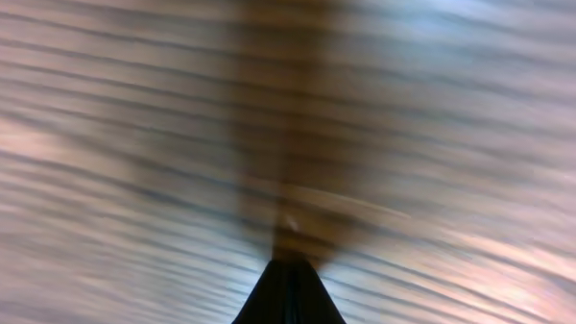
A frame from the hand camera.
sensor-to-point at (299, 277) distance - 0.08 meters
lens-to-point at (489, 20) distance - 0.07 meters
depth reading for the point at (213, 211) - 0.09 meters
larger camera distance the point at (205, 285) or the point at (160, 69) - the point at (205, 285)
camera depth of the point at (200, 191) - 0.09 meters
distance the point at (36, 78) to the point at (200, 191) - 0.05 meters
